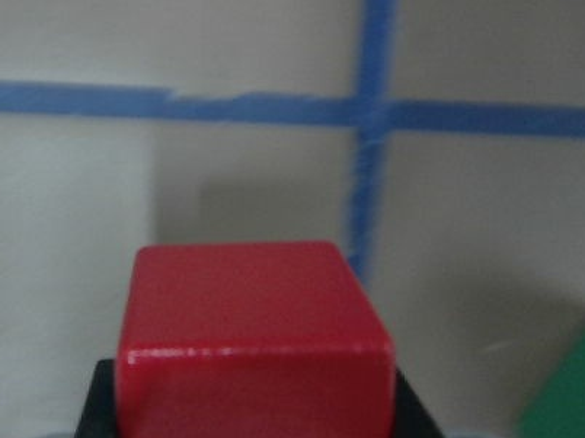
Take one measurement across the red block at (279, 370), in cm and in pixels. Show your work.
Actual span ≈ 5.2 cm
Opposite edges: (117, 370), (393, 370)
Span in pixels = 393 − 117 = 276 px
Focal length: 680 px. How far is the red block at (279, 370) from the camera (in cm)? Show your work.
Distance from the camera = focal length × actual span / span in pixels = 680 × 5.2 / 276 = 12.8 cm
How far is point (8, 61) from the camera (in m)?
0.22
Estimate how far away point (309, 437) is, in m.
0.13
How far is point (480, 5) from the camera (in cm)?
21.7
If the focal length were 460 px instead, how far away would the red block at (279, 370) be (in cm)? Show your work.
Distance from the camera = focal length × actual span / span in pixels = 460 × 5.2 / 276 = 8.7 cm
